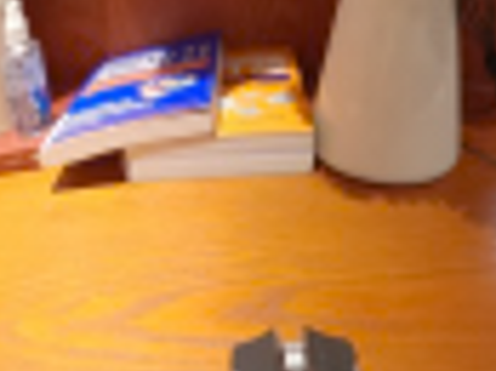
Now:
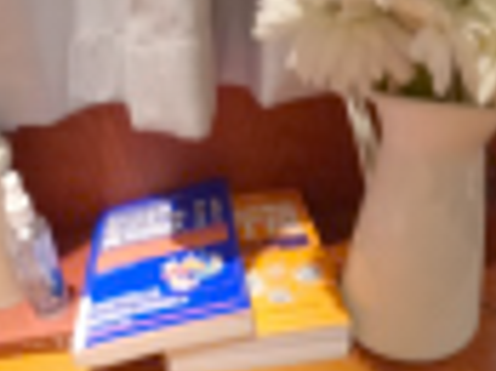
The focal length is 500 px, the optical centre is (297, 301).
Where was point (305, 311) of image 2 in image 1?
[269, 121]
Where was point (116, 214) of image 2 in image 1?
[114, 61]
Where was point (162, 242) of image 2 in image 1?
[147, 72]
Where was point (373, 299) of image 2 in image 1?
[338, 113]
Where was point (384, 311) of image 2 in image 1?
[349, 125]
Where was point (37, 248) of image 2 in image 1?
[26, 65]
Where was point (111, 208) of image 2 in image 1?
[110, 58]
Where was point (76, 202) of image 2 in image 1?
[79, 50]
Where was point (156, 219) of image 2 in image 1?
[148, 59]
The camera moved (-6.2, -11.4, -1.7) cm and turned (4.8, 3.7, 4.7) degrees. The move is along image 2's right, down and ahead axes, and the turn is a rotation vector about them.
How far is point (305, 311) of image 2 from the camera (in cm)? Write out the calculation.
In image 1: (269, 121)
Lens distortion: too large to triangulate
Depth ≈ 40.5 cm
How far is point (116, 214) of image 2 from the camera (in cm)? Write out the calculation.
In image 1: (114, 61)
Lens distortion: too large to triangulate
Depth ≈ 50.1 cm
